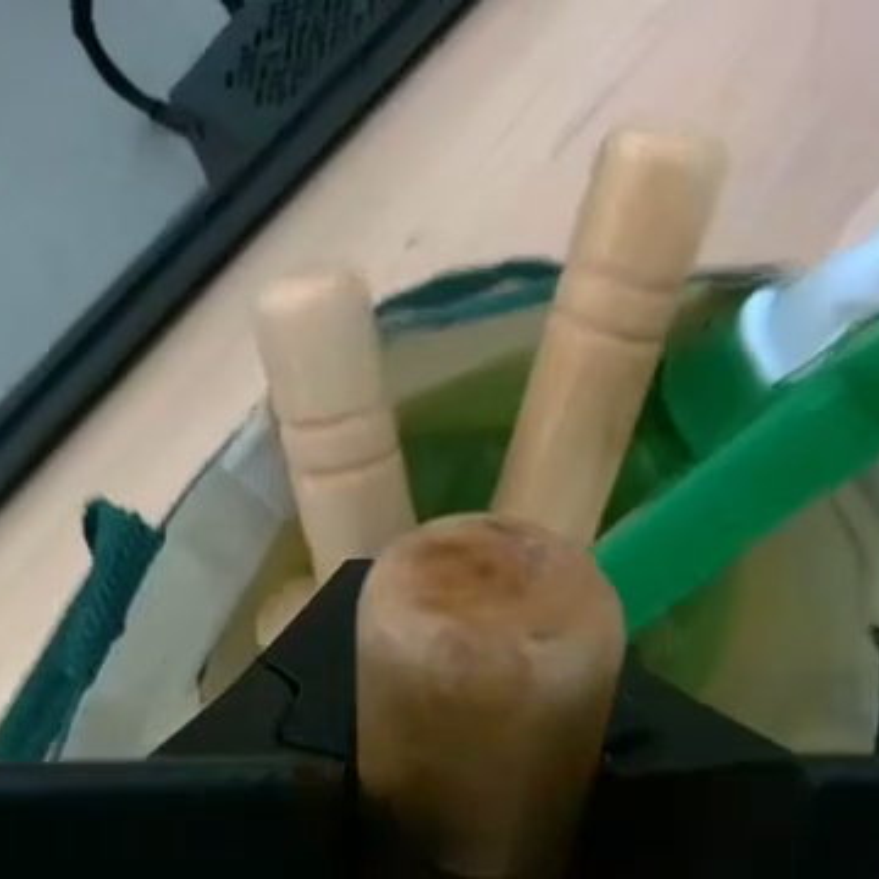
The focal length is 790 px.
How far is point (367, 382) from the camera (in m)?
0.10
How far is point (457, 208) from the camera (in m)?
0.29
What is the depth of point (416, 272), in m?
0.28
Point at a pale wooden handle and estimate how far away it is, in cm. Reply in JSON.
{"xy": [318, 345], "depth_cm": 10.0}
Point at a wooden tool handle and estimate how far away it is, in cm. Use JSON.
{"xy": [455, 767], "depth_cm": 6.2}
